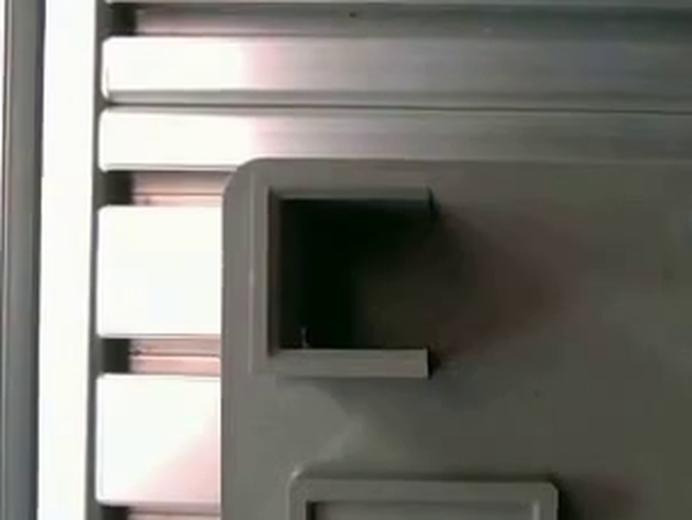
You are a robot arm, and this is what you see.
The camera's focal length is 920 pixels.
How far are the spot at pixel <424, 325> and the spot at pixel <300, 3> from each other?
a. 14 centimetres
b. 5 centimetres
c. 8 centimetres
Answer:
c. 8 centimetres
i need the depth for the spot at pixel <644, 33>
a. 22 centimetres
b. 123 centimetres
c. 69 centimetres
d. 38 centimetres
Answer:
a. 22 centimetres
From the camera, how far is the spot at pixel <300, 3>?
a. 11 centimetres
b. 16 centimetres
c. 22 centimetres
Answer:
c. 22 centimetres
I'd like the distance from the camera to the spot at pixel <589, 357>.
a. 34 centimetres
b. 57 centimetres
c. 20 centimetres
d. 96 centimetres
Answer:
c. 20 centimetres
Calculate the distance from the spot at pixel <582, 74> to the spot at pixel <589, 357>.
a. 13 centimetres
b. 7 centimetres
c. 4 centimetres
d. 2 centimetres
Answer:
b. 7 centimetres
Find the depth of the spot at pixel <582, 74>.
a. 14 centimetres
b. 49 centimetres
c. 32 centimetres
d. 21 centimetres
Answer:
d. 21 centimetres
